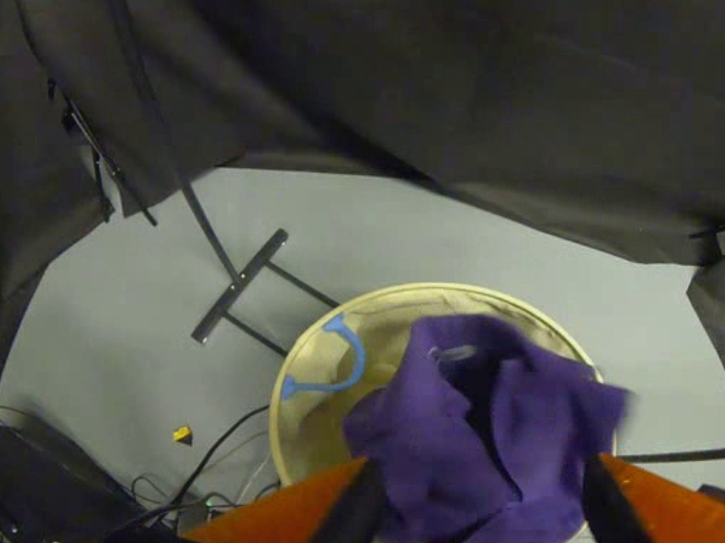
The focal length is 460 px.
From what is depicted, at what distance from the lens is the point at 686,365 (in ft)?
2.708

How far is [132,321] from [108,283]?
0.148 metres

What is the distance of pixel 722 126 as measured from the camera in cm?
57.1

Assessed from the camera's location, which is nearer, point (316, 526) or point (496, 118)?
point (316, 526)

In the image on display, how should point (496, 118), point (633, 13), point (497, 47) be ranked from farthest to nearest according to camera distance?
point (496, 118)
point (497, 47)
point (633, 13)

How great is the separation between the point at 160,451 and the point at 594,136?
1.127 m

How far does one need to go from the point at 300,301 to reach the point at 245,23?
0.626 metres

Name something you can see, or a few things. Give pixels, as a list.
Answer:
- round cream laundry hamper (375, 306)
- dark box (21, 460)
- purple garment (482, 460)

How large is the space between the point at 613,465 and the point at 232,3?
0.774 m

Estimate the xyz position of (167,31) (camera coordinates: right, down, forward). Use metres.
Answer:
(-0.336, -0.404, 0.574)

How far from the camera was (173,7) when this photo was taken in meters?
0.539

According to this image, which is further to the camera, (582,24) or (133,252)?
(133,252)

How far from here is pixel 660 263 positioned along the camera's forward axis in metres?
0.952

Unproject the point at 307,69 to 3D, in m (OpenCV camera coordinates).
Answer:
(-0.112, -0.381, 0.704)

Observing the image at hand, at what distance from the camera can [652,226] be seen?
924mm

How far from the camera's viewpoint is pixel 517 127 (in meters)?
0.735

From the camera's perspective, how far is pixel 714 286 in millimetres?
900

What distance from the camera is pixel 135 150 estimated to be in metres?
0.915
